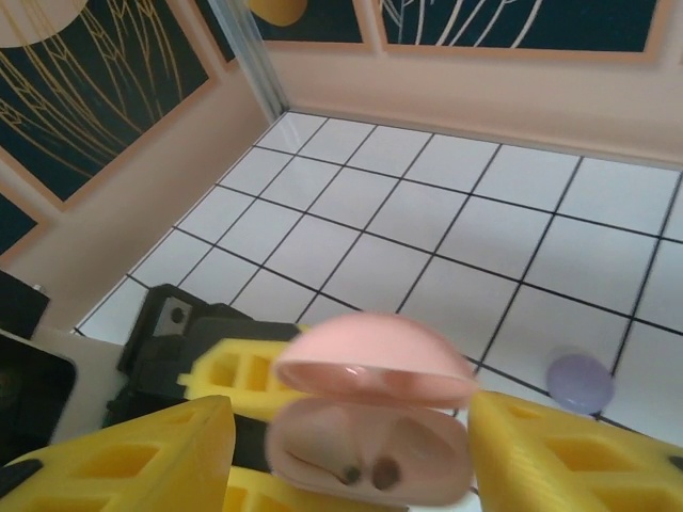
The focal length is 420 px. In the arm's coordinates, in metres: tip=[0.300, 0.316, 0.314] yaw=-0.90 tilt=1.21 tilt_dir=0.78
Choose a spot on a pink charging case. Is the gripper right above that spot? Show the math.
Pink charging case: at (368, 437)
Where the gripper would land: (356, 423)
Error right in the picture ≈ 0.003 m
Error up in the picture ≈ -0.003 m
Picture right, in the arm's axes = (cos(yaw), sin(yaw)) = (cos(-0.90), sin(-0.90)) = (0.622, -0.783)
Picture up, in the arm's axes = (-sin(yaw), cos(yaw)) = (0.783, 0.622)
Move = error right × picture right + error up × picture up = 0.003 × (0.622, -0.783) + (-0.003) × (0.783, 0.622) = (0.000, -0.004) m
Target = tip + move = (0.300, 0.316) + (0.000, -0.004) = (0.300, 0.312) m
Distance to move = √(0.000² + (-0.004)²) = 0.004 m
Lined up (within 0.02 m)? 0.004 < 0.02, so yes
